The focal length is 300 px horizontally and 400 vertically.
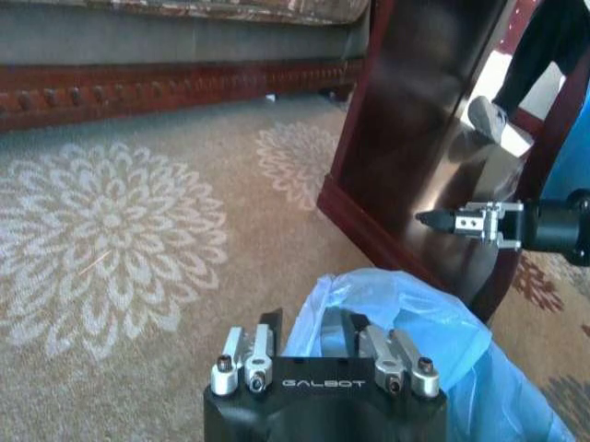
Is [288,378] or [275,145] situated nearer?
[288,378]

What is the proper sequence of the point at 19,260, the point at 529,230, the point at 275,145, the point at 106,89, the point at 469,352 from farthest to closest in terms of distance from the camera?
the point at 275,145 > the point at 106,89 > the point at 19,260 > the point at 529,230 > the point at 469,352

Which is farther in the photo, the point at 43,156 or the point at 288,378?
the point at 43,156

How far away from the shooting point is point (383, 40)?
0.626 meters

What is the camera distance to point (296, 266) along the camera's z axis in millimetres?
654

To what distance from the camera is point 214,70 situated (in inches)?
31.15

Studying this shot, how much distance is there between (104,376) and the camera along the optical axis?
1.345 ft

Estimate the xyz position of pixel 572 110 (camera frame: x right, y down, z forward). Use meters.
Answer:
(0.429, -0.135, 0.469)

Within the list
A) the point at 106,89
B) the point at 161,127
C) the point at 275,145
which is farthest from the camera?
the point at 275,145

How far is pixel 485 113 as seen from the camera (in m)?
1.514

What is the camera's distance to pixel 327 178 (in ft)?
2.559

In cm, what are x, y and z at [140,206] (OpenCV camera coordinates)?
(-33.1, -2.8, 62.2)

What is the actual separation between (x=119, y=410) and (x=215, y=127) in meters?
0.656

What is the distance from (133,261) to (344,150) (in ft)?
1.607

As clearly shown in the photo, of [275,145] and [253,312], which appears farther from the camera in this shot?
[275,145]

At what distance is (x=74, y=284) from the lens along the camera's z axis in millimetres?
475

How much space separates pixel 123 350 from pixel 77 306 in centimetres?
9.5

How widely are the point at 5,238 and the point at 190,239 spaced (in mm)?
288

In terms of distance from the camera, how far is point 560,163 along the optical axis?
507 millimetres

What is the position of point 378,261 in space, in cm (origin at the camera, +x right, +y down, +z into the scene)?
(19.0, 6.8, 72.2)

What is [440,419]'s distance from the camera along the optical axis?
4.47 inches

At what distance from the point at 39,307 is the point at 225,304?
27.1 cm

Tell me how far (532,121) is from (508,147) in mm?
959
